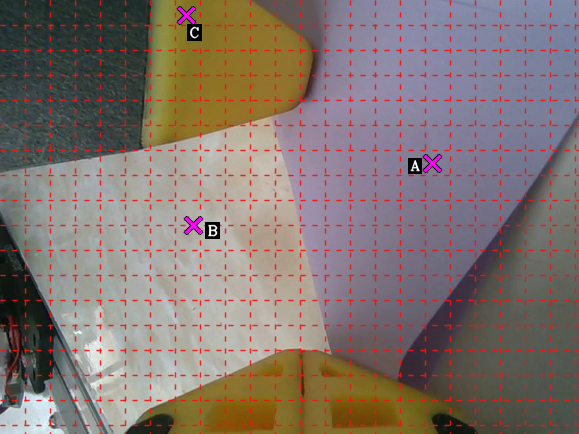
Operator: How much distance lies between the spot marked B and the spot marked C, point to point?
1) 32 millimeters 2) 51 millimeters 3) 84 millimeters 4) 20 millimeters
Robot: 3
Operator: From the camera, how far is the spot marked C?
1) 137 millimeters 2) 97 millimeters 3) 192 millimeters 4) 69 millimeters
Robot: 4
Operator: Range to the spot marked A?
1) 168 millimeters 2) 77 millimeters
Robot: 2
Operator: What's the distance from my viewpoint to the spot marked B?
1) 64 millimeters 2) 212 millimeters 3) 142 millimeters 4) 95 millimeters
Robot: 3
